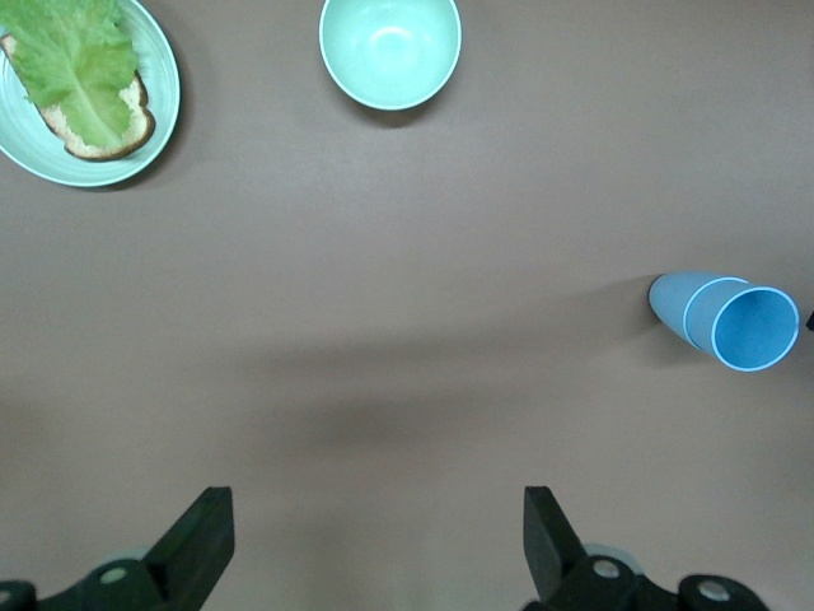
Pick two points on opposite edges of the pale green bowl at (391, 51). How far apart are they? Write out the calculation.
Real span: about 13.3 cm
Edges: (322, 55), (458, 55)
Span in pixels = 458 - 322 = 136 px
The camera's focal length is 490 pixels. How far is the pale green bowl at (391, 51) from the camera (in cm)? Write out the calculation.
Distance from the camera = focal length * real span / span in pixels = 490 * 13.3 / 136 = 47.9 cm
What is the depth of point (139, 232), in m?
0.533
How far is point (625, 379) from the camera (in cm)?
59.7
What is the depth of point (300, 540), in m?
0.603
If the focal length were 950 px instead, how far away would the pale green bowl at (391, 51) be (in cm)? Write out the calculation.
Distance from the camera = focal length * real span / span in pixels = 950 * 13.3 / 136 = 92.9 cm
